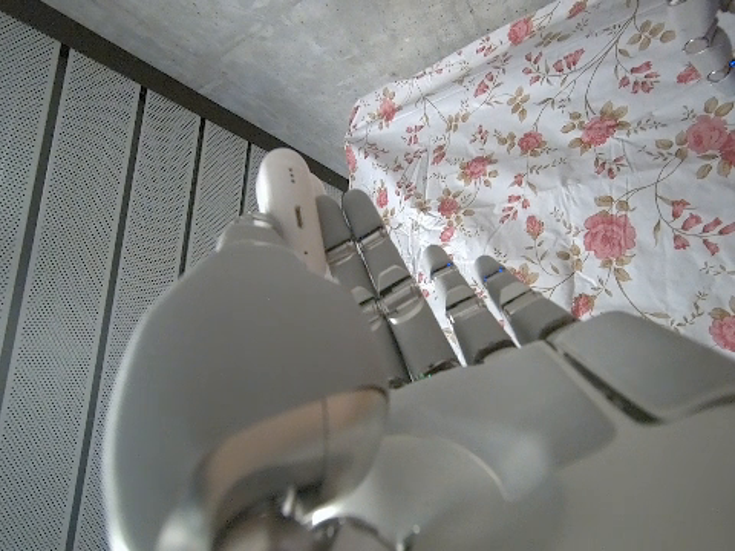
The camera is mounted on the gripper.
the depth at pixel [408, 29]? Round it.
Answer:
About 0.98 m.
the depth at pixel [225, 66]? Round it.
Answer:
About 1.24 m.
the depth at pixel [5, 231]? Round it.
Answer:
About 0.98 m.
